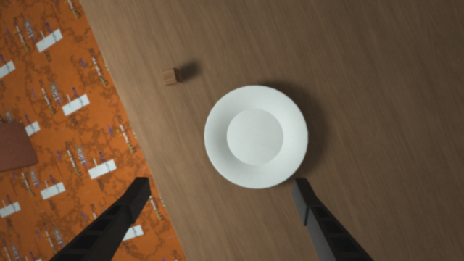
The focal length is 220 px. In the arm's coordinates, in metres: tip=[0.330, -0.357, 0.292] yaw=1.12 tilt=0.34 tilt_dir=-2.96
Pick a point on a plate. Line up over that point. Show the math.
Plate: at (256, 137)
Where the gripper would land: (257, 140)
Error right in the picture: about -0.002 m
Error up in the picture: about 0.007 m
Picture right, in the arm's axes = (cos(yaw), sin(yaw)) = (cos(1.12), sin(1.12)) = (0.436, 0.900)
Picture up, in the arm's axes = (-sin(yaw), cos(yaw)) = (-0.900, 0.436)
Move = error right * picture right + error up * picture up = -0.002 * (0.436, 0.900) + 0.007 * (-0.900, 0.436) = (-0.007, 0.001) m
New position = tip + move = (0.330, -0.357) + (-0.007, 0.001) = (0.323, -0.356) m
Distance to move = sqrt((-0.007)^2 + 0.001^2) = 0.007 m
Already lined up (within 0.02 m)? 0.007 < 0.02, so yes
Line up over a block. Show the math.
Block: at (172, 77)
Where the gripper would land: (257, 140)
Error right in the picture: about -0.159 m
Error up in the picture: about 0.117 m
Picture right, in the arm's axes = (cos(yaw), sin(yaw)) = (cos(1.12), sin(1.12)) = (0.436, 0.900)
Picture up, in the arm's axes = (-sin(yaw), cos(yaw)) = (-0.900, 0.436)
Move = error right * picture right + error up * picture up = -0.159 * (0.436, 0.900) + 0.117 * (-0.900, 0.436) = (-0.175, -0.092) m
New position = tip + move = (0.330, -0.357) + (-0.175, -0.092) = (0.155, -0.449) m
Distance to move = sqrt((-0.175)^2 + (-0.092)^2) = 0.198 m
Already lined up (within 0.02 m)? 0.198 >= 0.02, so no
